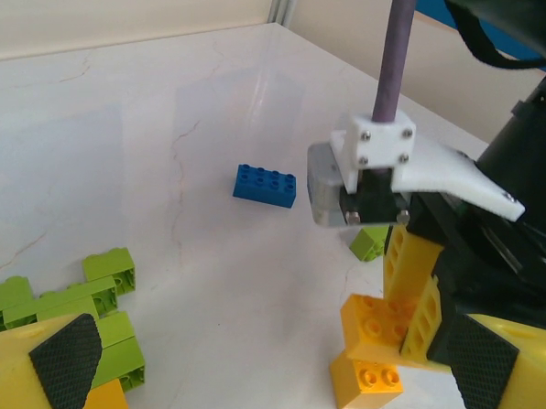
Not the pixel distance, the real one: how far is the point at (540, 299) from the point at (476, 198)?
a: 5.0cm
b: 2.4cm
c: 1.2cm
a
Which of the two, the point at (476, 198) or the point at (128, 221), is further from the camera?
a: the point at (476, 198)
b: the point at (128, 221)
b
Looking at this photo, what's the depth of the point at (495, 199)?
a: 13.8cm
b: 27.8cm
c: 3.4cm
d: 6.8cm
a
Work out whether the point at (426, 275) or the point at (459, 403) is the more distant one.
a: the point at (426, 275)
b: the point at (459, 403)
b
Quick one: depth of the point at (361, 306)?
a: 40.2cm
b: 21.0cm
b
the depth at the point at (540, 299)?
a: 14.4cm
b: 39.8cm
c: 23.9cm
a
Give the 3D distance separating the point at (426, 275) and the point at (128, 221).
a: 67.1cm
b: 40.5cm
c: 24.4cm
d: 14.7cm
c
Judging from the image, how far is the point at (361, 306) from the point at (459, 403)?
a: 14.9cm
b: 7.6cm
a
